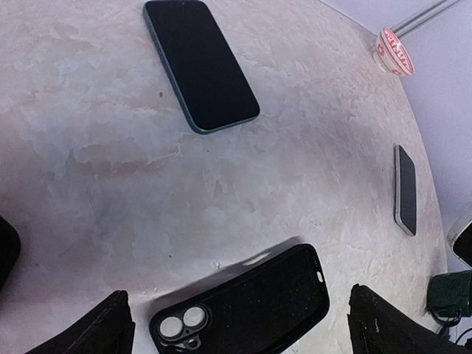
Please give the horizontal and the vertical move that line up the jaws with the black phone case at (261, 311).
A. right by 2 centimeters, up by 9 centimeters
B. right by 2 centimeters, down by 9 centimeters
B.
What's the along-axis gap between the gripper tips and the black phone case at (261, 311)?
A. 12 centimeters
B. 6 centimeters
B.
